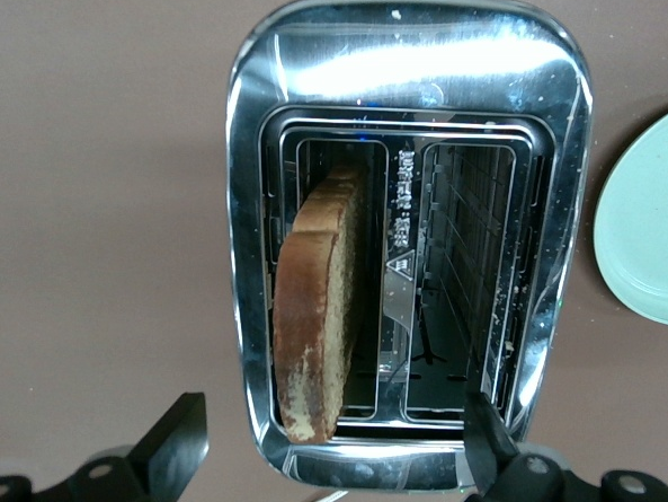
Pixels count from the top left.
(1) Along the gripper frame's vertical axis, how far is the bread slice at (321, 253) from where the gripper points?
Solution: Shift 5.6 cm up to line up.
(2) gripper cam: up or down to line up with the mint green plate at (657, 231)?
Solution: Direction: up.
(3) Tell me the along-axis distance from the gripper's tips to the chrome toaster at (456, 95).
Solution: Approx. 1.2 cm.
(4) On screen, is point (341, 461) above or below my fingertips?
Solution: In the 2D image, point (341, 461) is below the fingertips.
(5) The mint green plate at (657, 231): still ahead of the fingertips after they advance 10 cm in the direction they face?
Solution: yes
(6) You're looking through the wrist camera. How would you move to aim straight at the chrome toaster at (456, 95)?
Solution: You'd go 4.6 cm to the right and 11.5 cm up.
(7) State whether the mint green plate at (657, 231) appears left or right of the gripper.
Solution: Right, judging by the image.
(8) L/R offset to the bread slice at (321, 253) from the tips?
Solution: Probably 0.5 cm to the left.
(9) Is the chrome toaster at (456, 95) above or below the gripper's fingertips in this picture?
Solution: In the picture, the chrome toaster at (456, 95) is above the gripper's fingertips.
